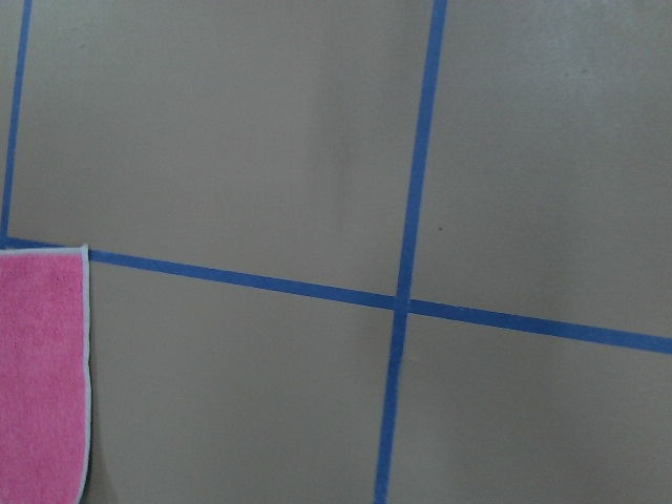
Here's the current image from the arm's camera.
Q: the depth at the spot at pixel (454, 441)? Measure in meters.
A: ~0.311 m.
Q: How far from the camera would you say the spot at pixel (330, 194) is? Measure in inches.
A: ~13.8 in.
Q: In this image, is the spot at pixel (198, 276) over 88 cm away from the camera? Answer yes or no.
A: No.
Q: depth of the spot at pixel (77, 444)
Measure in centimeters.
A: ~40.2 cm.
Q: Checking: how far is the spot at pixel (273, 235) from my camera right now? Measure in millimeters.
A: ~363 mm.
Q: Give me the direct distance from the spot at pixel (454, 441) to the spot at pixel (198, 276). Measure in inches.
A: ~8.7 in.
